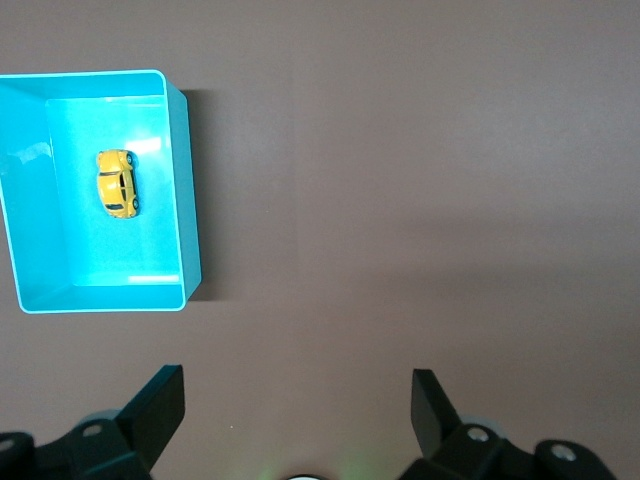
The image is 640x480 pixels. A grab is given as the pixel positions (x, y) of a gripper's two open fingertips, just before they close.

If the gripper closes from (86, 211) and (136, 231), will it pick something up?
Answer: No

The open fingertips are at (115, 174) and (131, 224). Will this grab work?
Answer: No

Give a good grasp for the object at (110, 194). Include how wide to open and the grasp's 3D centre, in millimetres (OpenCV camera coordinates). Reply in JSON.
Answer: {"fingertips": [[95, 167], [141, 174]], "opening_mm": 72, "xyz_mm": [-316, -113, 594]}

